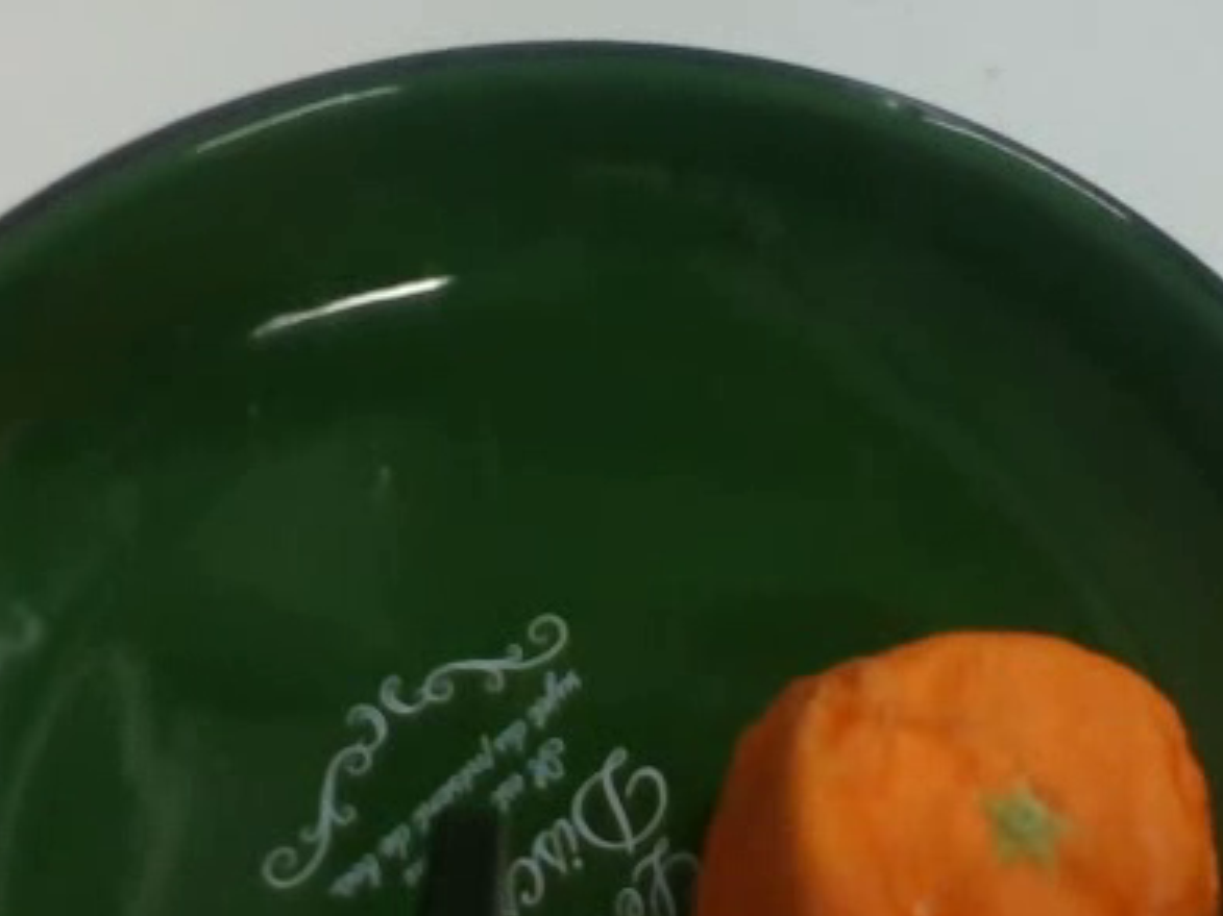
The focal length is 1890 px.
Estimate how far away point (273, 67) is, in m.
0.31
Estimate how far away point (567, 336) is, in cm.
27.4
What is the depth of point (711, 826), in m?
0.23
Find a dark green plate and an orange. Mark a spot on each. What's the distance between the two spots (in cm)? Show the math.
Dark green plate: pixel (383, 401), depth: about 27.0 cm
Orange: pixel (964, 883), depth: about 19.4 cm
Gap in the image plane: about 8.7 cm
Depth gap = 27.0 - 19.4 = 7.6 cm
Total distance = sqrt(gap in the image plane^2 + depth gap^2) = sqrt(8.7^2 + 7.6^2) = 11.6 cm
